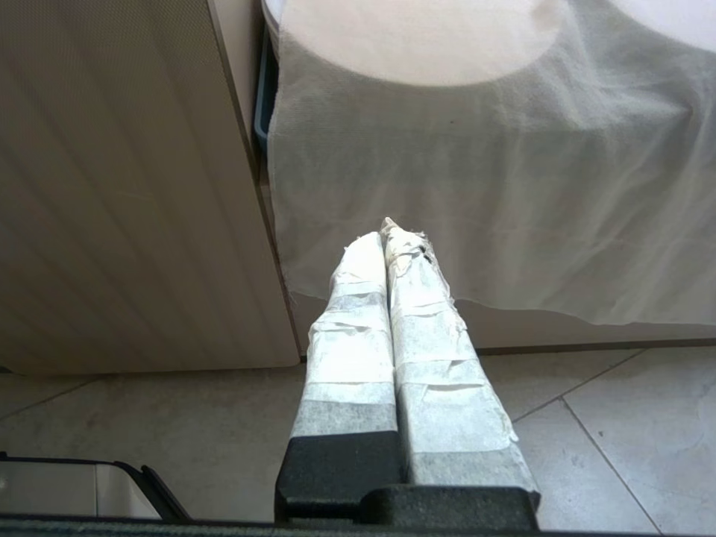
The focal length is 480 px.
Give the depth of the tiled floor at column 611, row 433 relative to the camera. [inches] Looks like 27.3 inches.
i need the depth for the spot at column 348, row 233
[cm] Looks like 43.3 centimeters.
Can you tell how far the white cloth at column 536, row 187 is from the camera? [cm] Around 40.0 centimeters.
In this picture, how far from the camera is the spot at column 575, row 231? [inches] Depth: 17.8 inches.
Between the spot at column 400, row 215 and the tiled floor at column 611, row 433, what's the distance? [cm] 50.7 centimeters or so.
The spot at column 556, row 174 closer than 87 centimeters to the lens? yes
